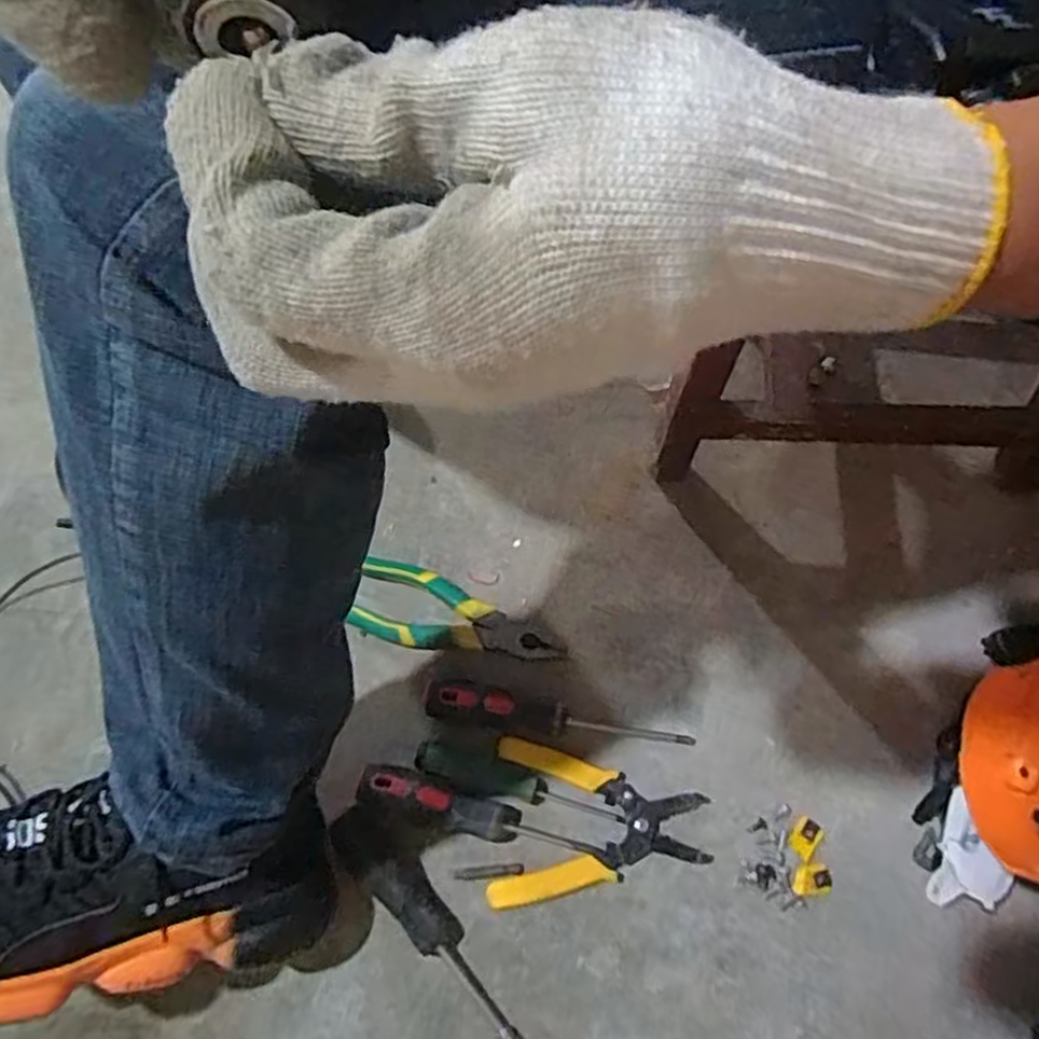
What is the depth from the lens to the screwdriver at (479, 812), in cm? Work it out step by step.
Edges: (364, 772), (601, 857)
Physical span across the line of sight ≈ 17.9 cm
Span in pixels = √((601 - 364)² + (857 - 772)²) = 252 px
Focal length ≈ 760 px
Depth = focal length × physical span / span in pixels = 760 × 17.9 / 252 = 54.0 cm
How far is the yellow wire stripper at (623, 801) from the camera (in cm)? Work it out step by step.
Edges: (497, 740), (709, 861)
Physical span across the line of sight ≈ 17.8 cm
Span in pixels = √((709 - 497)² + (861 - 740)²) = 244 px
Depth = focal length × physical span / span in pixels = 760 × 17.8 / 244 = 55.4 cm
